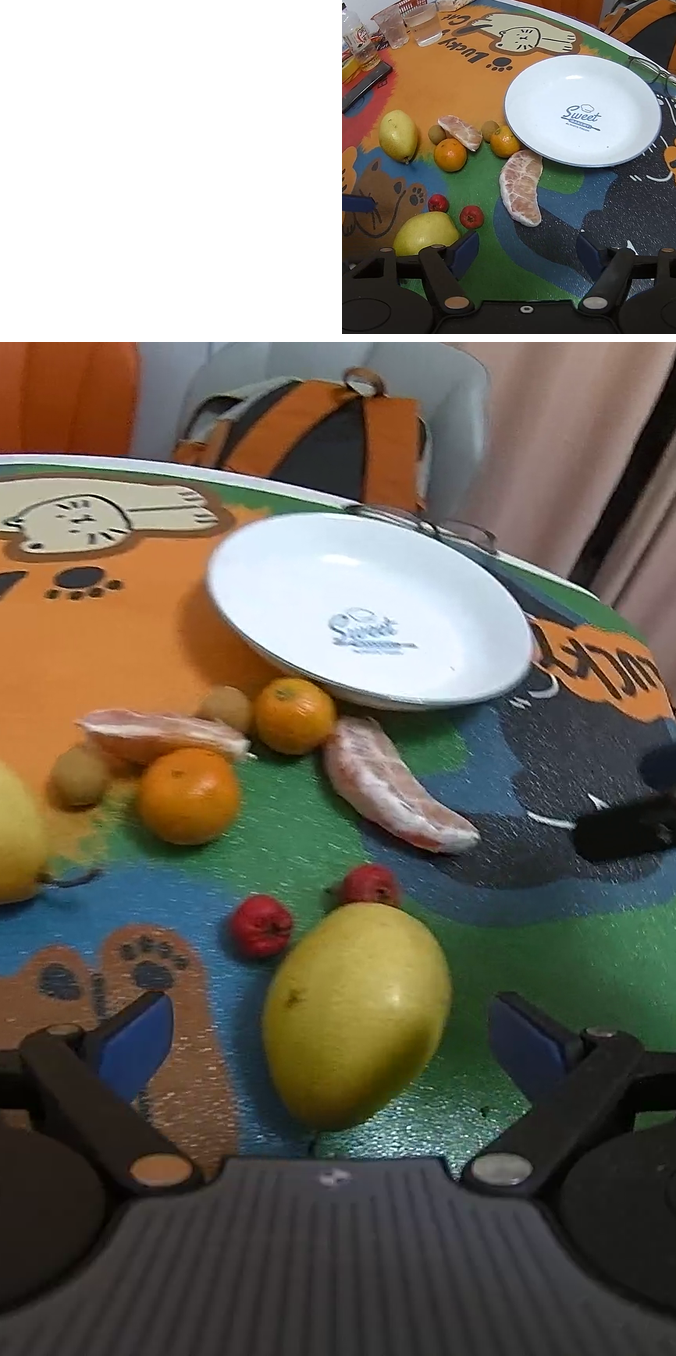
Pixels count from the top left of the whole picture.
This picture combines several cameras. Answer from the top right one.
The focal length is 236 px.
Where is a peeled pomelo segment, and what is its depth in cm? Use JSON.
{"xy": [521, 186], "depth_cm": 25.8}
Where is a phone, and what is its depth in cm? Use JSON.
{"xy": [364, 87], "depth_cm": 43.4}
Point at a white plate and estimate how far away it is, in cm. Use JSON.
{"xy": [583, 102], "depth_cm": 32.2}
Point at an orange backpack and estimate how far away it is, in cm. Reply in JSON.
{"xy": [662, 30], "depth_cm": 48.2}
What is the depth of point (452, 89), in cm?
38.3
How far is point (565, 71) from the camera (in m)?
0.333
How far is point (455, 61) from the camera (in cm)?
43.1
